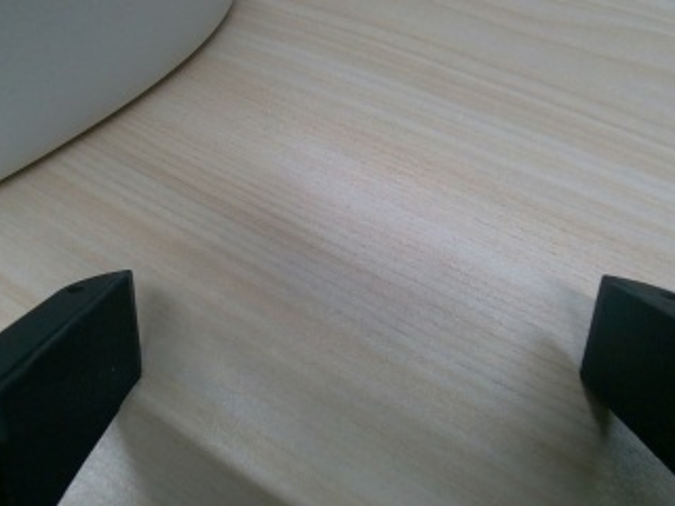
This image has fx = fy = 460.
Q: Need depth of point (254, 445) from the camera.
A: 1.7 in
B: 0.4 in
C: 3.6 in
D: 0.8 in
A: C
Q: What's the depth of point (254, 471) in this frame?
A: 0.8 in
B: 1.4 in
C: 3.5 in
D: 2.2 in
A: C
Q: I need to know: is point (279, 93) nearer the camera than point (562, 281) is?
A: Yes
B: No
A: B
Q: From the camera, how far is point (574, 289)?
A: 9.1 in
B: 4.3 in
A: B
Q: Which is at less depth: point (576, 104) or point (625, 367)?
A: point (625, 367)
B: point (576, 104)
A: A
